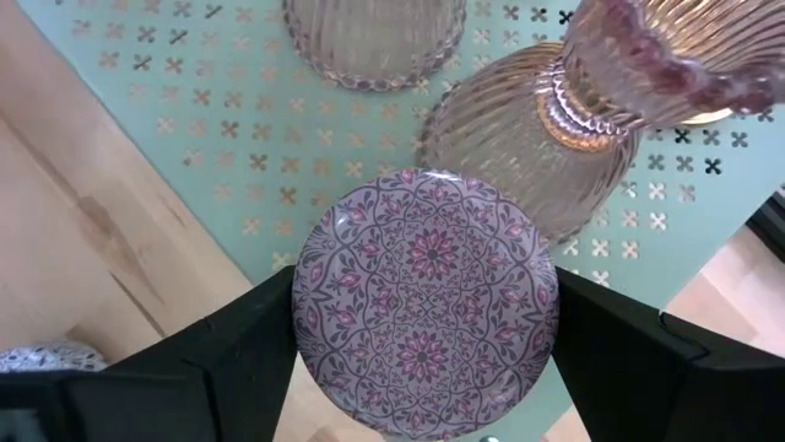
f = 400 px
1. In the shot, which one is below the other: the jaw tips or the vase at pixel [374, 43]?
the jaw tips
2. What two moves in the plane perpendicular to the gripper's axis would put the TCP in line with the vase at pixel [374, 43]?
1.6 cm to the left; 6.4 cm up
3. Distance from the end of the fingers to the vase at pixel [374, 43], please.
8.4 cm
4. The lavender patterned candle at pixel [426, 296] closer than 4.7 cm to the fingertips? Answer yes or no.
yes
